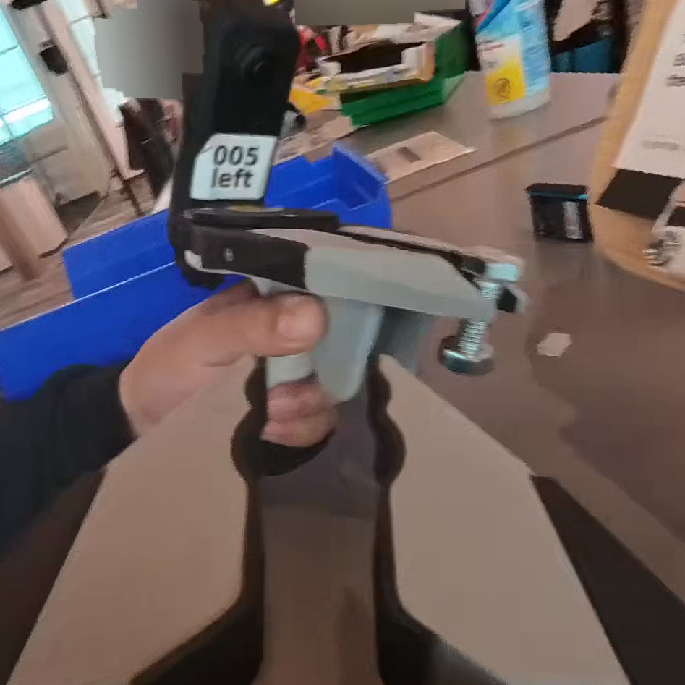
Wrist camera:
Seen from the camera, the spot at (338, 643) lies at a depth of 8 inches.
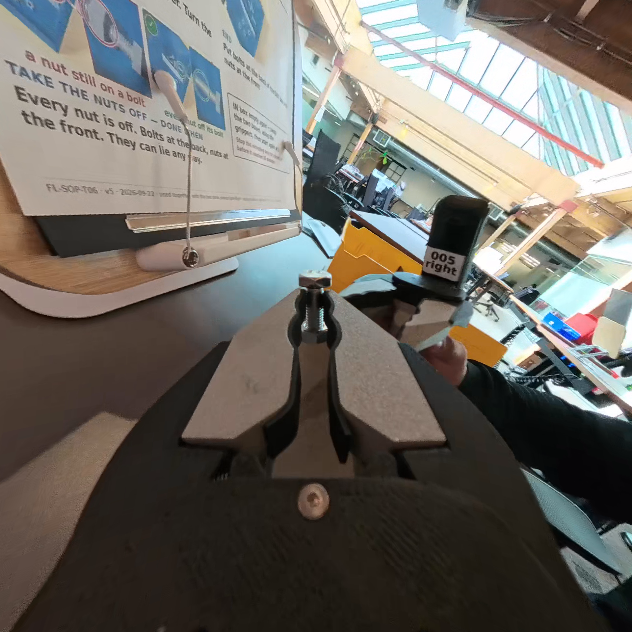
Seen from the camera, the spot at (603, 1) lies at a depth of 100 inches.
